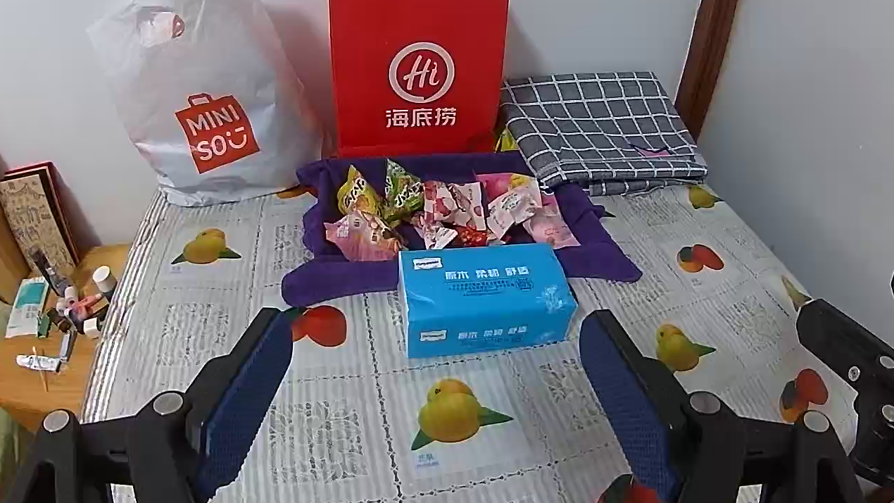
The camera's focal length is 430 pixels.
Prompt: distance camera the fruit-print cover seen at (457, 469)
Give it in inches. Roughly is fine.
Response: Approximately 11 in.

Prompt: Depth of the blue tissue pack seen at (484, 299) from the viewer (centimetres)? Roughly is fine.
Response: Close to 37 cm.

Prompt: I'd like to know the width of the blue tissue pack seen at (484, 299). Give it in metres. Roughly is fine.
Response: Maybe 0.10 m.

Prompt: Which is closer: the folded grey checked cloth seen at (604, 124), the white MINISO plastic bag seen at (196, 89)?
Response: The white MINISO plastic bag.

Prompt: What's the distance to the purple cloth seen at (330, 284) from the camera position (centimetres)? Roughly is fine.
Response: About 42 cm from the camera.

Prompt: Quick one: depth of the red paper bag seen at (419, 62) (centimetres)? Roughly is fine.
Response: 53 cm or so.

